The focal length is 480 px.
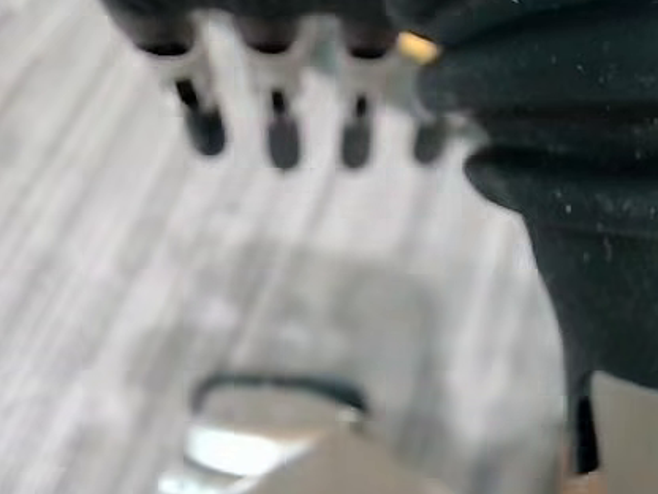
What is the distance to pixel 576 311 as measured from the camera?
0.241ft

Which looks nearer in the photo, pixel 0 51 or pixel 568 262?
pixel 568 262

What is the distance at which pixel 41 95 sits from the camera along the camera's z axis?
1.683ft

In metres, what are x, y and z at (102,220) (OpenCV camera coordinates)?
(-0.242, -0.028, 0.494)

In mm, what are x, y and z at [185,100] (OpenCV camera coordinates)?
(-43, -44, 141)

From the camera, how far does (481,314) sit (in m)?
0.56

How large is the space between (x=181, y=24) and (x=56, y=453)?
474 millimetres

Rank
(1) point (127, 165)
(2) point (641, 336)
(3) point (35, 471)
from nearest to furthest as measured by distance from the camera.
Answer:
(2) point (641, 336) < (3) point (35, 471) < (1) point (127, 165)

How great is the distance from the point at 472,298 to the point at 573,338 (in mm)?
506

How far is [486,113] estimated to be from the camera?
6.7 centimetres

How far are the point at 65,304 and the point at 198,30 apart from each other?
437 millimetres

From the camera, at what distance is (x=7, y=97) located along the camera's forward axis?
0.51m

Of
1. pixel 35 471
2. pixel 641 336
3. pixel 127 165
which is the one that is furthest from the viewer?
pixel 127 165

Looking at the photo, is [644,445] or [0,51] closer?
[644,445]

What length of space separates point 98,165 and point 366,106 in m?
0.44

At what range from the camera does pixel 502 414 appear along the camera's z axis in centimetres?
53.9

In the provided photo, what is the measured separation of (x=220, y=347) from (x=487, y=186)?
17.86 inches

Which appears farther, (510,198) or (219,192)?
(219,192)

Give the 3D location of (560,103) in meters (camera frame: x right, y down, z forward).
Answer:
(0.029, -0.018, 0.062)

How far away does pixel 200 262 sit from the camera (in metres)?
0.51

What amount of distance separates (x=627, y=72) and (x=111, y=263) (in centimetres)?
50.7

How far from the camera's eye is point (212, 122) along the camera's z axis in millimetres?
155

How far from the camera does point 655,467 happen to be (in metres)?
0.08
